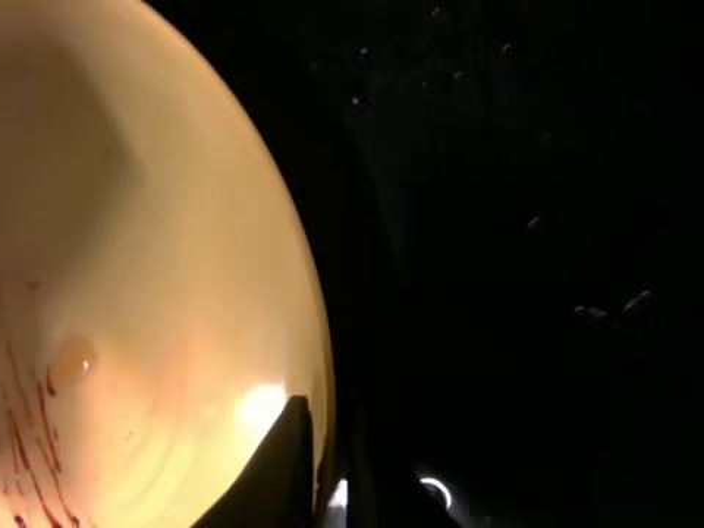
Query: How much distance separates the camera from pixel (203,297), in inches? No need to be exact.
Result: 4
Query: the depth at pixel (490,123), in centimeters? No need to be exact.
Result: 9
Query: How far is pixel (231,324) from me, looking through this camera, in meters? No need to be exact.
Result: 0.11
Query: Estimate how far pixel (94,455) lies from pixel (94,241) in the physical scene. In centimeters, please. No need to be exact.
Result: 5
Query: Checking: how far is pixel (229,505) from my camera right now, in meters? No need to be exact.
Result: 0.06
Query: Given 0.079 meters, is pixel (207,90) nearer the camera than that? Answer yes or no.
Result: No
